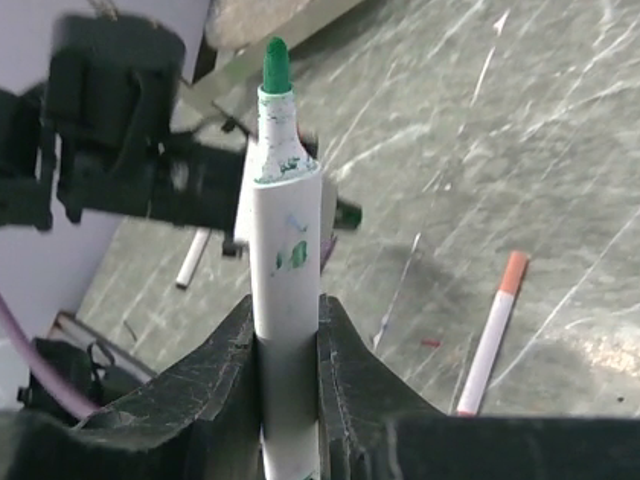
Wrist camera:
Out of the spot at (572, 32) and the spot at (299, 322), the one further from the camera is the spot at (572, 32).
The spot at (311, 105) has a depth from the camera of 658 millimetres.
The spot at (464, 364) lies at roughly 421 millimetres from the camera.
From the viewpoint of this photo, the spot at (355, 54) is 642 millimetres away.
